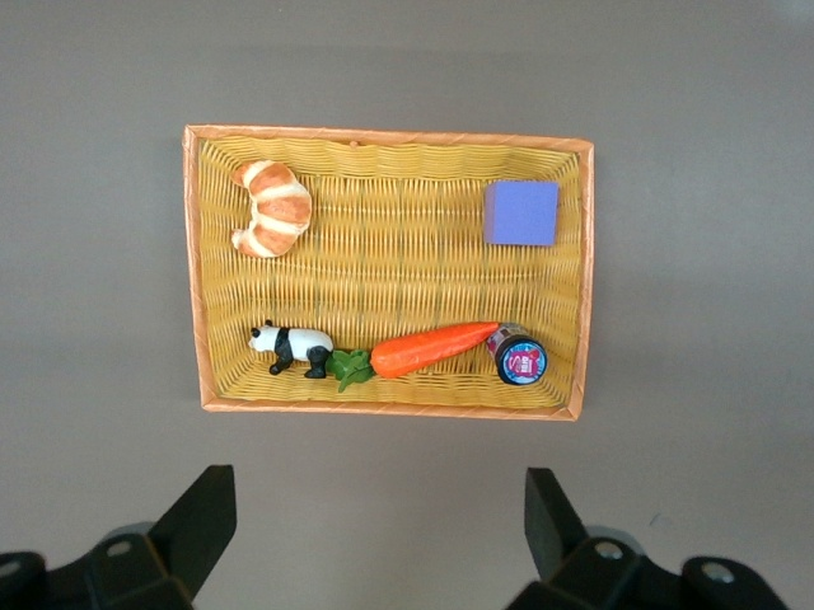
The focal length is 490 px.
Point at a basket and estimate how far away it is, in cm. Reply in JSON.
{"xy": [391, 261], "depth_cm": 54.5}
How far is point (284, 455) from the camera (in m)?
0.581
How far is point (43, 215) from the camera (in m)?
0.535
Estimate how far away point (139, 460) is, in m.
0.578
